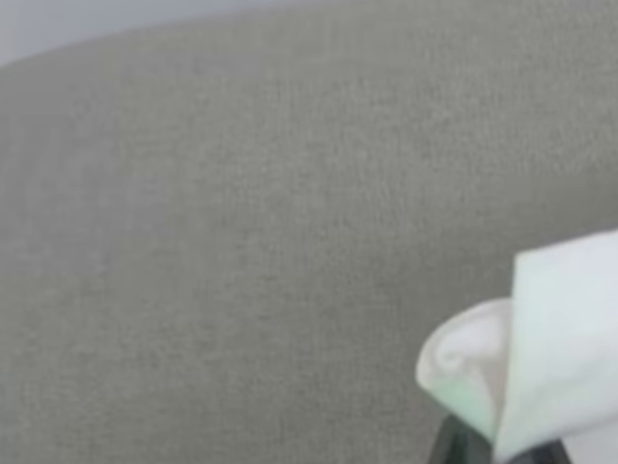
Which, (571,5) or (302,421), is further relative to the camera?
(571,5)

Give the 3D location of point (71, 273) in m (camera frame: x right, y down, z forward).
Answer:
(-0.097, 0.018, 0.343)

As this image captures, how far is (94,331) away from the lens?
0.33m

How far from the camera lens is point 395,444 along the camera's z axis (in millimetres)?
264

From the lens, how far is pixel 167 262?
331 mm

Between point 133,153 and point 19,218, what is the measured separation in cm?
5.6

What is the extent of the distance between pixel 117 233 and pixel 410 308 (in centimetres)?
13.3

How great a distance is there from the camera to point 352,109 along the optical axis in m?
0.35

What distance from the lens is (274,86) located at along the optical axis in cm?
37.0

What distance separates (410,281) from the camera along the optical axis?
0.30 meters

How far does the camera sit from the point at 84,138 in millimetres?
382

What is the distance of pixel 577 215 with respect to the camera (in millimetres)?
293

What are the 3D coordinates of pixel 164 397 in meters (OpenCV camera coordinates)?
(-0.054, 0.063, 0.300)

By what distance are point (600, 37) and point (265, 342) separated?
209 millimetres

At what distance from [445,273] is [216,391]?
98 millimetres

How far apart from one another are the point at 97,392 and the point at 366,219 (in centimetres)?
12.3

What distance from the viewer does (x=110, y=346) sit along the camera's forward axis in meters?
0.32

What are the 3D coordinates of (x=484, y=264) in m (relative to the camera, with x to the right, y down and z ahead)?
(0.067, 0.012, 0.291)

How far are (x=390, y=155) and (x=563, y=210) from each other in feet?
0.26
